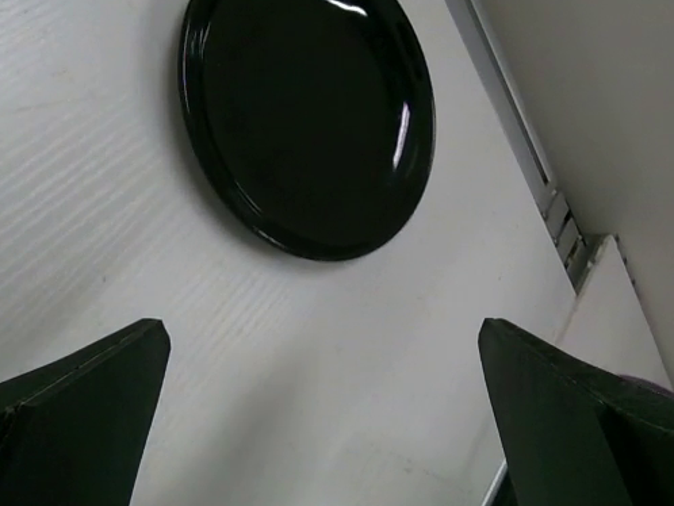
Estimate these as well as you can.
The distance from the camera to point (38, 391) comes out to 9.2 centimetres.
Along the optical axis, point (636, 240) is offset behind point (85, 306) by 28.7 centimetres.
Of the two, point (452, 336) and point (188, 398), the one nearest the camera is point (188, 398).
The image puts point (223, 6) at a depth of 21.0 centimetres.
The distance between the lens and point (646, 7) is 34.1 centimetres.
The actual distance between point (646, 7) and point (636, 240) is close to 21.3 centimetres.
